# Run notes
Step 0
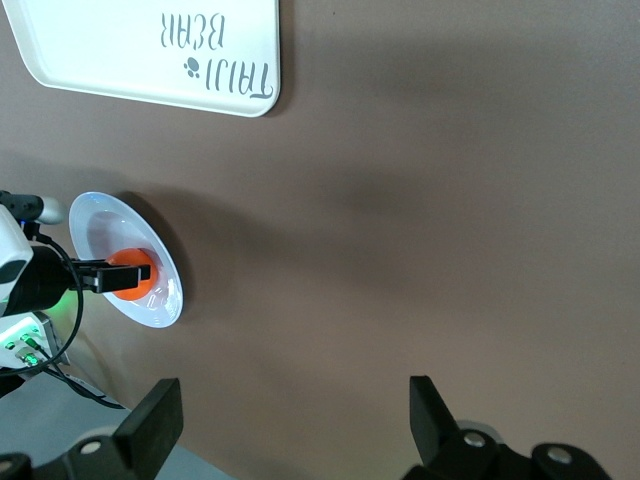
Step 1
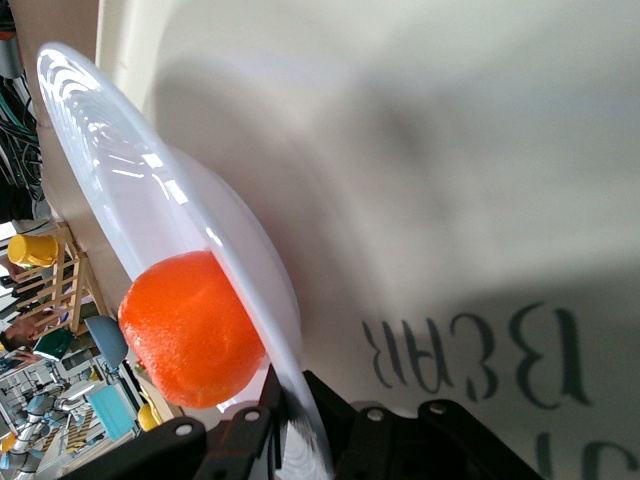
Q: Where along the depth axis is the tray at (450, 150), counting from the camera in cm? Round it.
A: 10 centimetres.
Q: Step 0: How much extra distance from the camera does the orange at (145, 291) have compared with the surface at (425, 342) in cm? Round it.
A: 16 centimetres.
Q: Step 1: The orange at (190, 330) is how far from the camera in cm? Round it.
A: 15 centimetres.
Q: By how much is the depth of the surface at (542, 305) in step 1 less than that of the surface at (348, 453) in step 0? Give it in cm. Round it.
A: 46 centimetres.
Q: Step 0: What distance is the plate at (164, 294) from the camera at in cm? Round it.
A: 56 centimetres.
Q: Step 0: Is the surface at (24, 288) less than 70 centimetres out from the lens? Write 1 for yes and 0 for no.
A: 1
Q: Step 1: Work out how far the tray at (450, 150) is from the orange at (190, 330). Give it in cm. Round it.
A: 12 centimetres.
